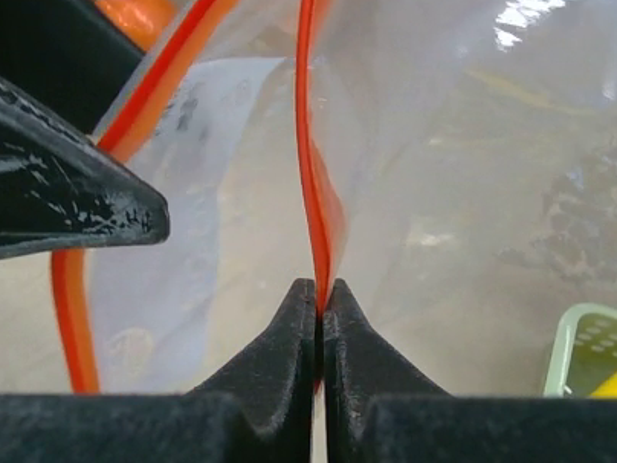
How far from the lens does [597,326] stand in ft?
1.20

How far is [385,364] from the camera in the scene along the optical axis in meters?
0.09

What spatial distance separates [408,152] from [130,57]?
337 mm

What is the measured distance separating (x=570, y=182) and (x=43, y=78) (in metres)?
0.41

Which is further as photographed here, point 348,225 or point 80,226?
point 348,225

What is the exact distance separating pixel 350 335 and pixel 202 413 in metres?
0.07

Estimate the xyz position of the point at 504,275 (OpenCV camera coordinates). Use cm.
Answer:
(14.9, 3.4, 45.2)

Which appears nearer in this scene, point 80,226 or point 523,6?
point 80,226

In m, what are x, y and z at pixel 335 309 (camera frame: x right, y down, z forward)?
(0.005, 0.015, 0.119)

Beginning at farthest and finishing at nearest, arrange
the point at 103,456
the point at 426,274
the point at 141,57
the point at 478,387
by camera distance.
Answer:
the point at 426,274, the point at 478,387, the point at 141,57, the point at 103,456

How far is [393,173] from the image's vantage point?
1.605 ft

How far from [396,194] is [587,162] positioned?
160 mm

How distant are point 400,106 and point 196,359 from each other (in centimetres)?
26.7

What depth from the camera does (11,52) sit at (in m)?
0.19

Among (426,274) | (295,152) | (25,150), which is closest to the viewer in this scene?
(25,150)

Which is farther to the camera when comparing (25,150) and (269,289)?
(269,289)

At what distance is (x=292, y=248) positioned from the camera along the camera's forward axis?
1.542ft

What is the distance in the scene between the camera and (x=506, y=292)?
0.45m

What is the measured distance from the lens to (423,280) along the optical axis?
0.45 metres

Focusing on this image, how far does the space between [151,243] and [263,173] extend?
34.6 cm

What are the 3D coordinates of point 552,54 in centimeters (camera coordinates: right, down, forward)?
(21.6, -15.7, 52.3)

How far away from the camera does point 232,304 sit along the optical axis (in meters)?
0.46

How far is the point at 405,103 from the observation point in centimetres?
51.2
